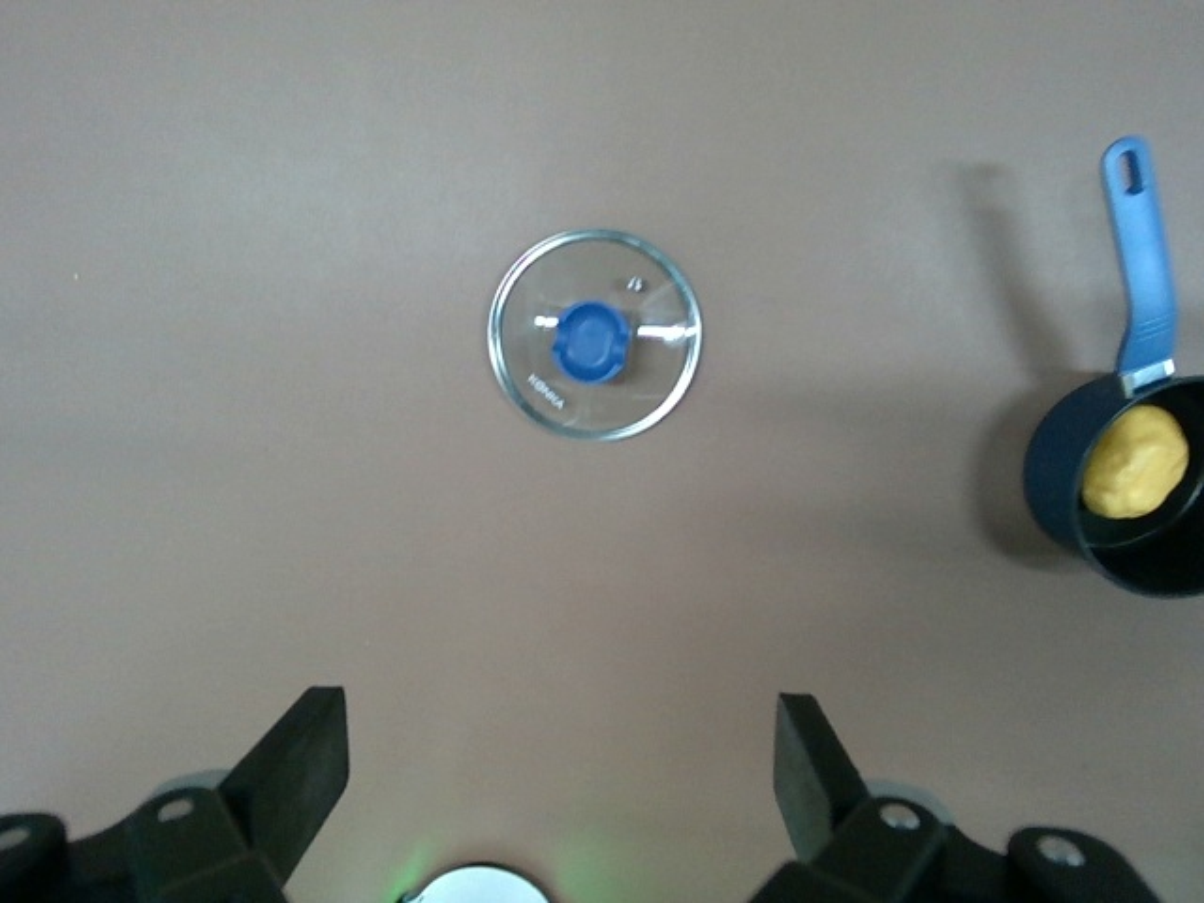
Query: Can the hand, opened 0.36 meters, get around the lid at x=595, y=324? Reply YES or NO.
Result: YES
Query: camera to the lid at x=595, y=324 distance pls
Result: 54.5 centimeters
